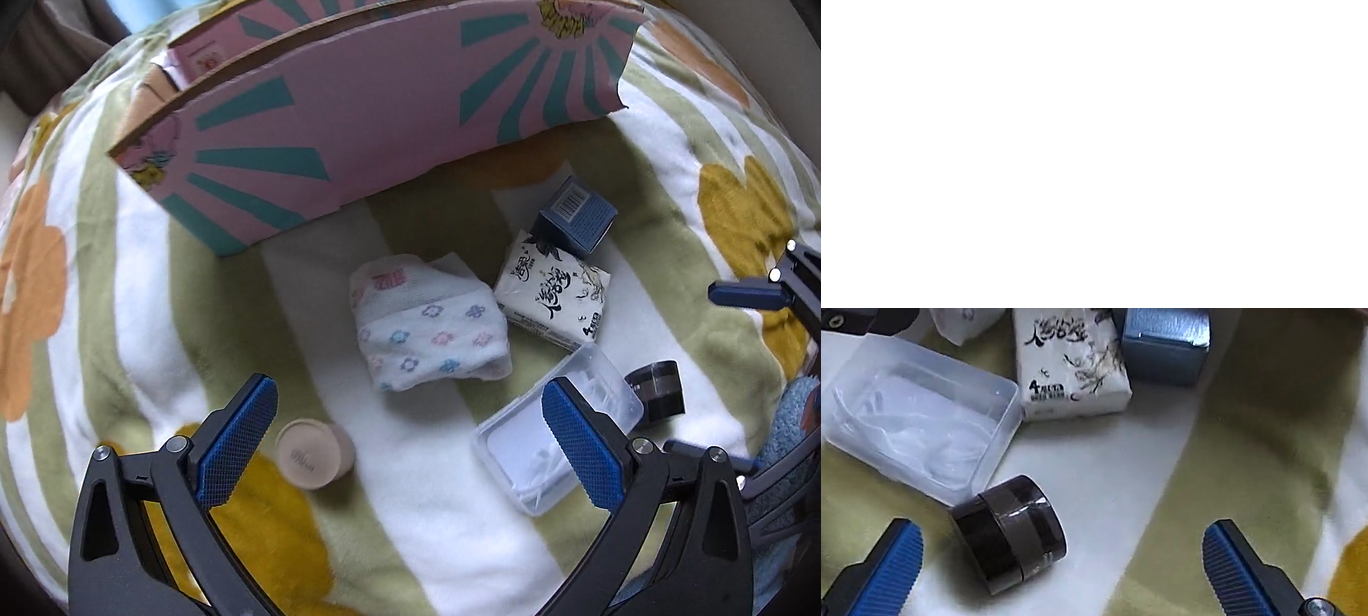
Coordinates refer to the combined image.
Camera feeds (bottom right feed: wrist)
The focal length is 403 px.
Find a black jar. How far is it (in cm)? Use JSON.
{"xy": [1009, 534], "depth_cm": 12.4}
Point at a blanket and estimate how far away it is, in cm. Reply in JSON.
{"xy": [1352, 430], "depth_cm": 15.4}
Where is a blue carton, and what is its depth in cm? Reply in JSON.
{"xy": [1167, 326], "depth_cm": 16.0}
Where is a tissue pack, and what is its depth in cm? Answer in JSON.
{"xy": [1070, 352], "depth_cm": 16.8}
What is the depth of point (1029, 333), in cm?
17.3
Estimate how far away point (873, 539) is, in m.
0.138
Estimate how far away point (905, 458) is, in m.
0.153
